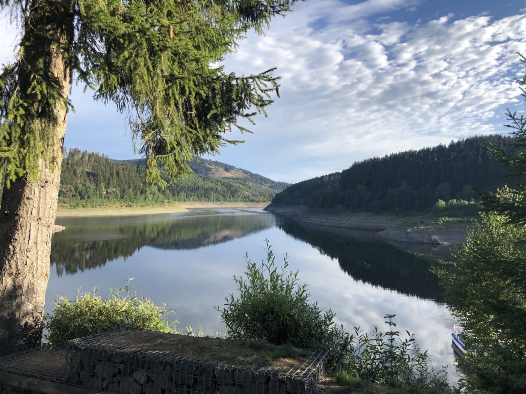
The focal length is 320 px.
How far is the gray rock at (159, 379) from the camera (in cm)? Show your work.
Edge pixels: (149, 374), (172, 385)
Physical span ≈ 26.3 cm
Span in the image = √((172 − 149)² + (385 − 374)²) = 25 px
Distance from the camera = focal length × physical span / span in the image = 320 × 26.3 / 25 = 336.6 cm
